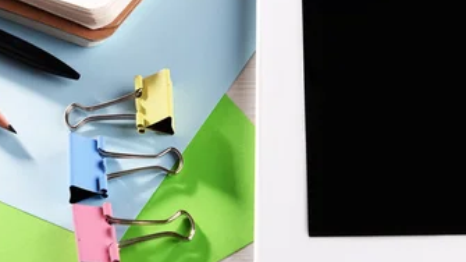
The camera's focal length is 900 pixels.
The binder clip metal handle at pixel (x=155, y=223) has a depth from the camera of 0.310 meters.
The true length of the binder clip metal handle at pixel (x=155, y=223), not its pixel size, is 0.029 meters.
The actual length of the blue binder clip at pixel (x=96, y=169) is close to 0.039 meters.
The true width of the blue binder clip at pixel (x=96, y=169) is 0.021 meters.
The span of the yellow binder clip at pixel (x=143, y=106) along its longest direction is 0.040 meters.
